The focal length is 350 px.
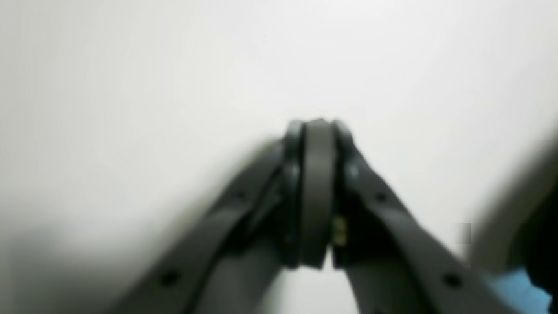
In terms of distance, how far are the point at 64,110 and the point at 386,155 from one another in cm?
10.9

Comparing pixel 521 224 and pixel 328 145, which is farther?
pixel 521 224

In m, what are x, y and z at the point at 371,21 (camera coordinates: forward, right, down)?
(0.117, 0.031, -0.046)

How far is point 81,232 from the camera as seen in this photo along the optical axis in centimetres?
12.8

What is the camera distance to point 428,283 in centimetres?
6.1

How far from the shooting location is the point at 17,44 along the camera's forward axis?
0.111m

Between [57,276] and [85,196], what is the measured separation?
0.033 meters

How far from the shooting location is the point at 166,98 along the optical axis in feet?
0.389

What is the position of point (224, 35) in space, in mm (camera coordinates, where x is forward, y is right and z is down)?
(115, -17, -38)

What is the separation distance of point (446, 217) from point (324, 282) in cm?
5.7

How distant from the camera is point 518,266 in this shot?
0.493ft

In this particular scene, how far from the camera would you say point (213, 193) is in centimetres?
12.8

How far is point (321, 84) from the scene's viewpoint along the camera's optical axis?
0.121 meters

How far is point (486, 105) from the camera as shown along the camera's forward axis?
0.128m

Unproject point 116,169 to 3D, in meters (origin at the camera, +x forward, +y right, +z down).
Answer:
(0.123, -0.054, 0.005)

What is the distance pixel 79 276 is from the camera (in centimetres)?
13.2

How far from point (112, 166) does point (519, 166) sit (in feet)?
0.510

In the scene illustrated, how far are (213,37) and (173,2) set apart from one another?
15mm

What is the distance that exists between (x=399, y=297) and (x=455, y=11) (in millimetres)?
101
